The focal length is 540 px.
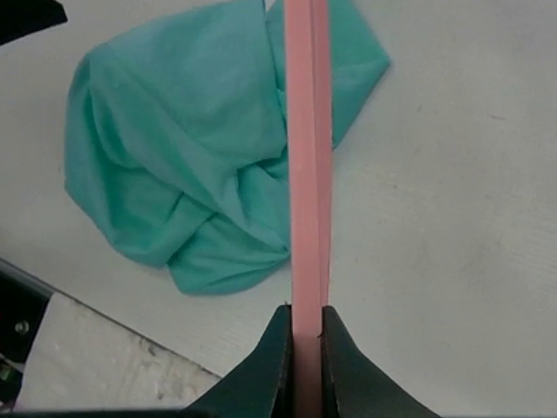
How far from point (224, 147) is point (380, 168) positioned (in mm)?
128

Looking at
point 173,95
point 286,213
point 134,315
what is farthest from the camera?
point 134,315

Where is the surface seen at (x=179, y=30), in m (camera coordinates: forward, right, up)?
(0.471, -0.084, 0.152)

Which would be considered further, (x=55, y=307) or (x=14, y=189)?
(x=14, y=189)

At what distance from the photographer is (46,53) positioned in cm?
68.1

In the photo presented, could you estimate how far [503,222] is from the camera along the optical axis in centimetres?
38.4

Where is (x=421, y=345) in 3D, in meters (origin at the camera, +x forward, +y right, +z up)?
(0.387, 0.106, -0.101)

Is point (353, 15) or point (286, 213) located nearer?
point (286, 213)

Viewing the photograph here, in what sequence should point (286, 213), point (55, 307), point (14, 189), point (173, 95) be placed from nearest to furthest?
point (286, 213), point (173, 95), point (55, 307), point (14, 189)

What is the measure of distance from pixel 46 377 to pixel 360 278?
334 mm

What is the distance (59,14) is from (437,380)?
0.347 metres

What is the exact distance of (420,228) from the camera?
41.1cm

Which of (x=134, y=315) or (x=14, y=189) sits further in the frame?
(x=14, y=189)

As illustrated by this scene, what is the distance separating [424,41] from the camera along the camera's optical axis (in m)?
0.453

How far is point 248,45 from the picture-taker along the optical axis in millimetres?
436

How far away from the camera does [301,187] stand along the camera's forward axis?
129mm

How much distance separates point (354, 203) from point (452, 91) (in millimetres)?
120

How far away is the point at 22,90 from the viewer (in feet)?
2.243

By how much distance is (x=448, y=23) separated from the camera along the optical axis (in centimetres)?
44.7

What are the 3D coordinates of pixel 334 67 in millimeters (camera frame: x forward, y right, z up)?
(469, 49, 122)

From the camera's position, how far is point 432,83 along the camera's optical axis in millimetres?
439

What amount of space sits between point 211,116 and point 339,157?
4.42 inches

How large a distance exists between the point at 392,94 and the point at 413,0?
8.9 cm
